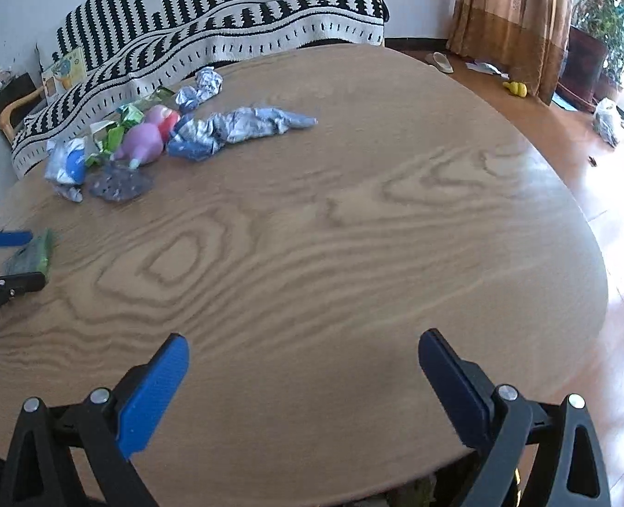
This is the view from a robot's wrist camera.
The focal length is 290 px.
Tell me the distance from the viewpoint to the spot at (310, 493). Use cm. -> 8.9 centimetres from the camera.
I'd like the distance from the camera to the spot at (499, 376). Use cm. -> 10.5 centimetres from the camera.
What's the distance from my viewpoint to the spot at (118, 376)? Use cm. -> Approximately 12.5 centimetres.
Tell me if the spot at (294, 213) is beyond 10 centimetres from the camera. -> Yep
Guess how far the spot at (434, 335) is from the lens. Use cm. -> Roughly 9.9 centimetres from the viewpoint.
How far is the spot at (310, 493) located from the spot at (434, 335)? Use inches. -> Around 3.4 inches.
